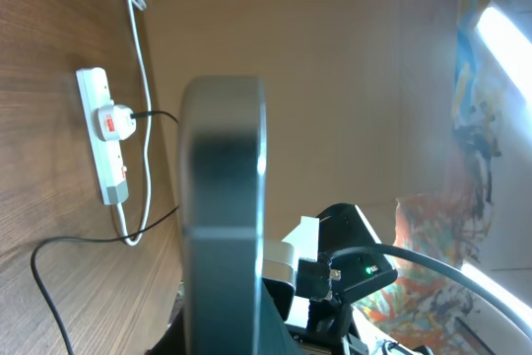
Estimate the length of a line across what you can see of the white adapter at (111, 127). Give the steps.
Real span ≈ 20.1 cm
Edge pixels: (99, 68), (126, 198)
Span in pixels = √((126 - 99)² + (198 - 68)²) = 133 px
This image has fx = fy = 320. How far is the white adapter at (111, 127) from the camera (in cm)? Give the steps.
Depth = focal length × real span / span in pixels = 320 × 20.1 / 133 = 48.4 cm
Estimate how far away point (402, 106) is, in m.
0.833
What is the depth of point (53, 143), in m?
0.375
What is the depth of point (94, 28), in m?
0.509
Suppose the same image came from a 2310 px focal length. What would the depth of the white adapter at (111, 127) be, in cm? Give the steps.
Depth = focal length × real span / span in pixels = 2310 × 20.1 / 133 = 349.1 cm
